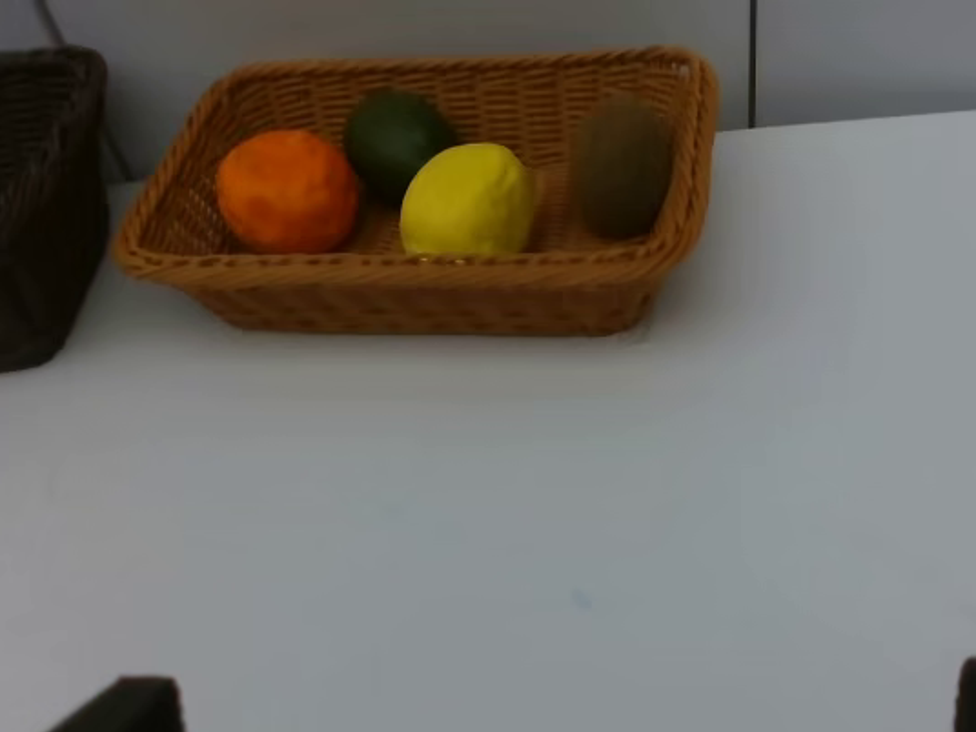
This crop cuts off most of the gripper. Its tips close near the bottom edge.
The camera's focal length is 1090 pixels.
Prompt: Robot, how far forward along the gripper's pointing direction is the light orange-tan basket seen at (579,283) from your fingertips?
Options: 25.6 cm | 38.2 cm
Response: 38.2 cm

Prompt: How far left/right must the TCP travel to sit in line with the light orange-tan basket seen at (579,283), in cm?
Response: Right by 1.9 cm.

